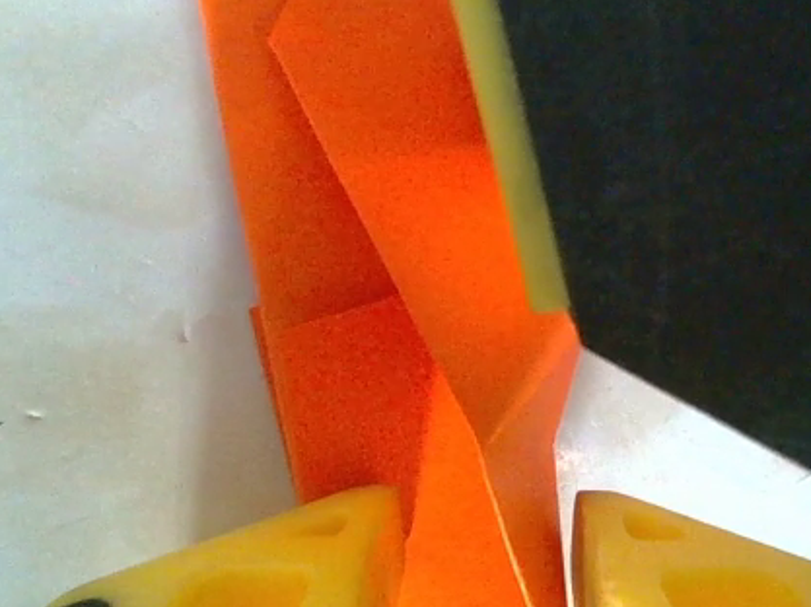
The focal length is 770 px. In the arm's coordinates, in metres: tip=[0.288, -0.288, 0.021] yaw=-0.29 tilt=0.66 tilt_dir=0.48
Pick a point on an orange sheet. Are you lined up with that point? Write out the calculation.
Orange sheet: at (419, 376)
Spot straight below the gripper: (487, 527)
Error right in the image ≈ -0.008 m
Error up in the image ≈ 0.019 m
Image right, in the arm's axes = (cos(yaw), sin(yaw)) = (cos(-0.29), sin(-0.29)) = (0.958, -0.286)
Image up, in the arm's axes = (-sin(yaw), cos(yaw)) = (0.286, 0.958)
Move = error right × image right + error up × image up = -0.008 × (0.958, -0.286) + 0.019 × (0.286, 0.958) = (-0.002, 0.020) m
Goal = tip + move = (0.288, -0.288) + (-0.002, 0.020) = (0.286, -0.268) m
Distance to move = √((-0.002)² + 0.020²) = 0.02010 m
Lined up (within 0.02 m)? 0.02010 ≥ 0.02, so no
